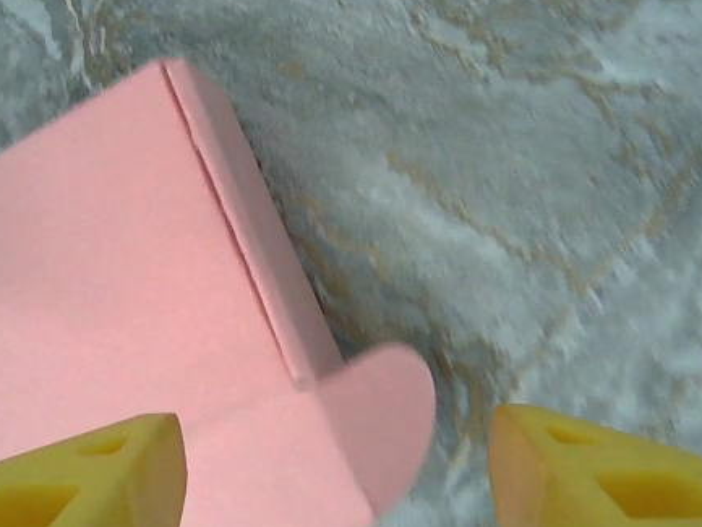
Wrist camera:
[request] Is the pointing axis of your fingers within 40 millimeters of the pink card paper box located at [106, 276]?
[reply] no
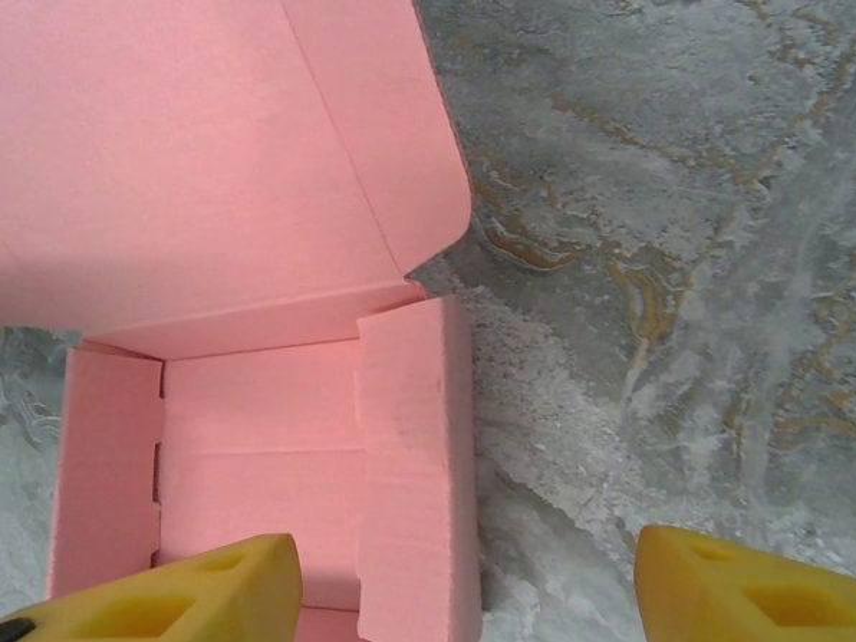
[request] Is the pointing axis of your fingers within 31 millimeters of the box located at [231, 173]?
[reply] no
